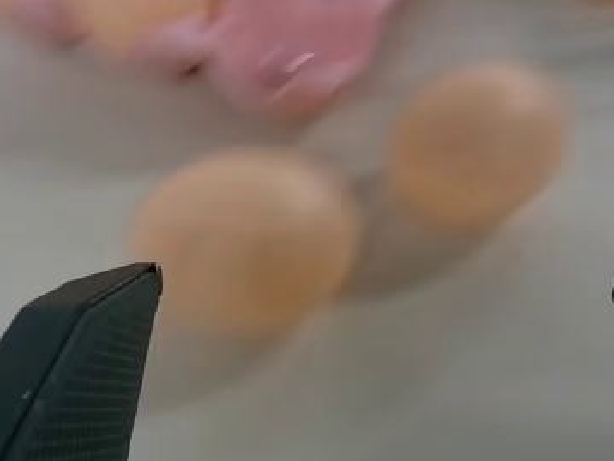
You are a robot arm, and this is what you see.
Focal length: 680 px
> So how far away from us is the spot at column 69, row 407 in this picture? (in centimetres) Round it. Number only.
7
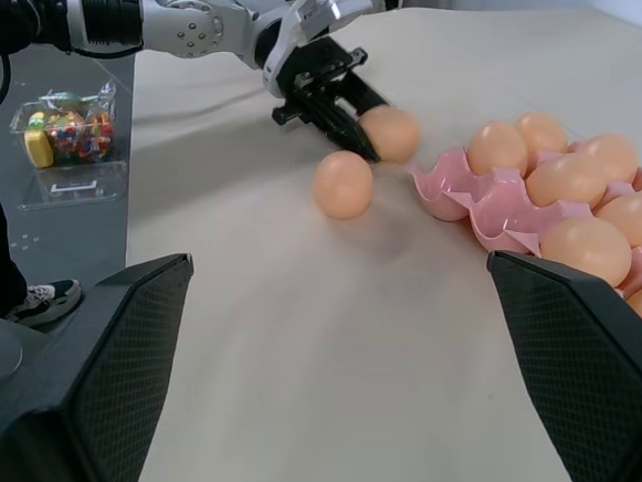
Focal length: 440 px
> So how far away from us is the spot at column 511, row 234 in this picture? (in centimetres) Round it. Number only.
25
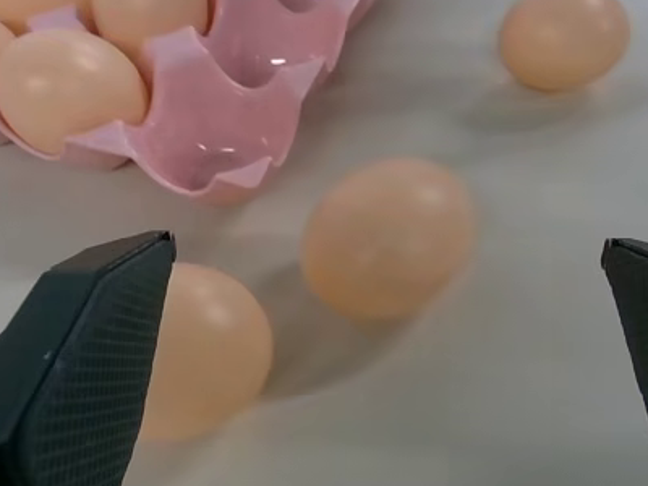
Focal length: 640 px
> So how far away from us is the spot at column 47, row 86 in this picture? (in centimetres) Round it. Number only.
18
